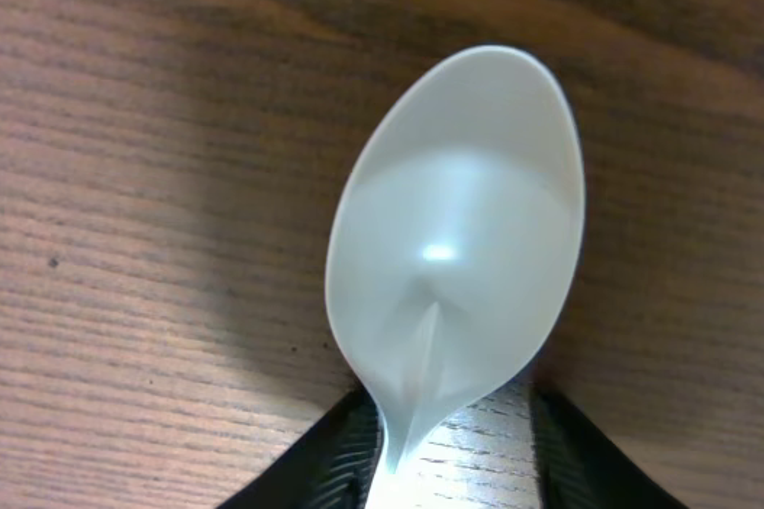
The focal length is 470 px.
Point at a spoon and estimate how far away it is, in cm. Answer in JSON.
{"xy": [460, 224], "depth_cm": 7.4}
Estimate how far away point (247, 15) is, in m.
0.071
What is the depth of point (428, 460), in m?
0.101
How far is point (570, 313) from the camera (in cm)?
8.9
